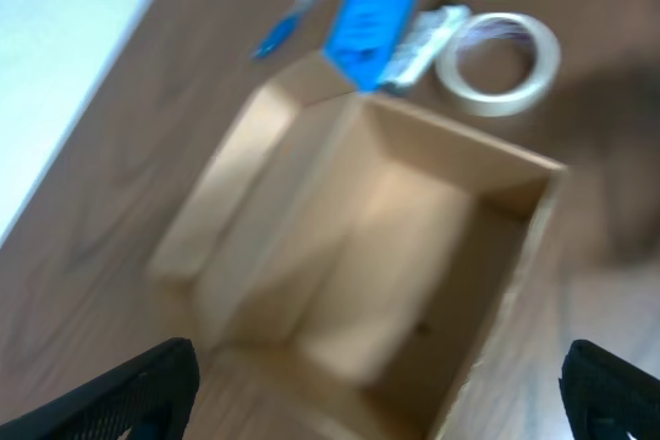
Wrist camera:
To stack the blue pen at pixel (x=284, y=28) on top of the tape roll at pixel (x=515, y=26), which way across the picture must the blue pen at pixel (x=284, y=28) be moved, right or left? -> right
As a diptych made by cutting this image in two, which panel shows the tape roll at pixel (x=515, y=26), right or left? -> right
